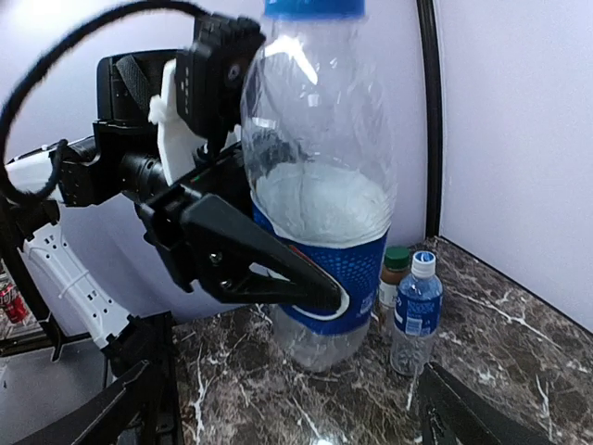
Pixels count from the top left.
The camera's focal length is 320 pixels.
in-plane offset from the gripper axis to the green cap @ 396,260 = Right 0.16 m and down 0.16 m.
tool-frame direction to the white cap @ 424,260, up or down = Down.
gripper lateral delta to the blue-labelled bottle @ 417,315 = Right 0.17 m.
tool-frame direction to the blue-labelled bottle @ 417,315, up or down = Down.
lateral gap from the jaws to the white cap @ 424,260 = Right 0.17 m.
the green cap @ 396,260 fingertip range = 0.39 m.
